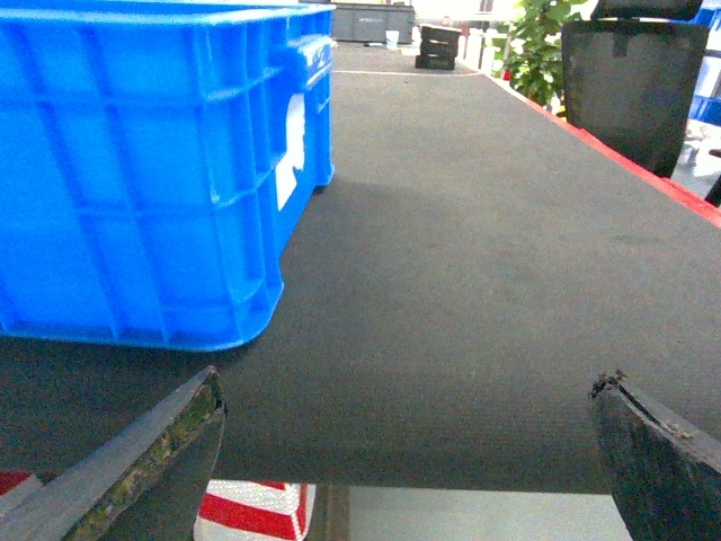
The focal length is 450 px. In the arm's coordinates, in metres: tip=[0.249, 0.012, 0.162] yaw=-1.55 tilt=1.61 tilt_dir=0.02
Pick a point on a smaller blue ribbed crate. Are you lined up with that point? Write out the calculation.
Smaller blue ribbed crate: at (166, 124)
Spot straight below the gripper: below the picture
Error right in the picture ≈ -0.097 m
Error up in the picture ≈ 0.122 m
Picture right, in the arm's axes = (cos(yaw), sin(yaw)) = (cos(-1.55), sin(-1.55)) = (0.021, -1.000)
Picture up, in the arm's axes = (-sin(yaw), cos(yaw)) = (1.000, 0.021)
Move = error right × picture right + error up × picture up = -0.097 × (0.021, -1.000) + 0.122 × (1.000, 0.021) = (0.120, 0.100) m
Target = tip + move = (0.249, 0.012) + (0.120, 0.100) = (0.369, 0.112) m
Length of the move = √(0.120² + 0.100²) = 0.156 m
Lined up (within 0.02 m)? 0.156 ≥ 0.02, so no
